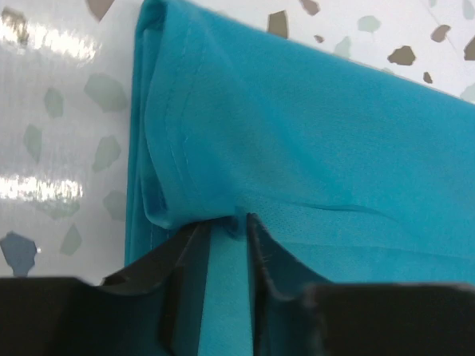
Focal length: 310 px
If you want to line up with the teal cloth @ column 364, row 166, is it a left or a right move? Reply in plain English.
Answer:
Right, that's it.
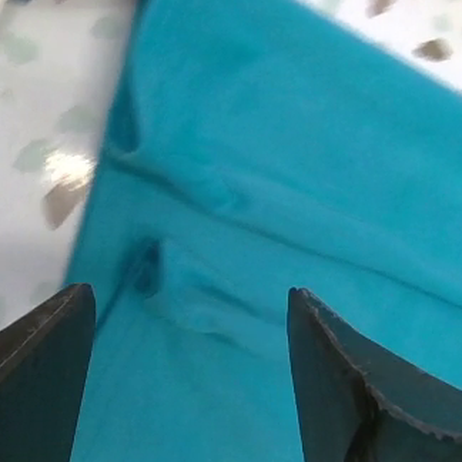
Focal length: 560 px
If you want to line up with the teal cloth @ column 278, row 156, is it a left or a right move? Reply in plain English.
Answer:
Right, that's it.
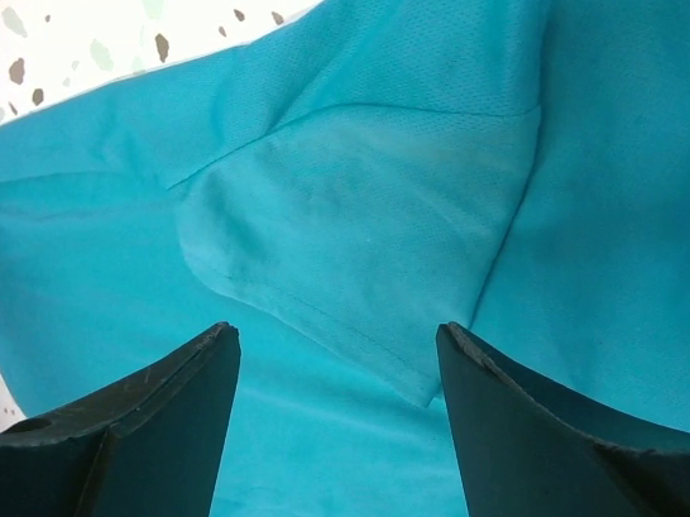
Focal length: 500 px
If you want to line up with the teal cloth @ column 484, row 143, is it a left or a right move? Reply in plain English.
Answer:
Right, that's it.
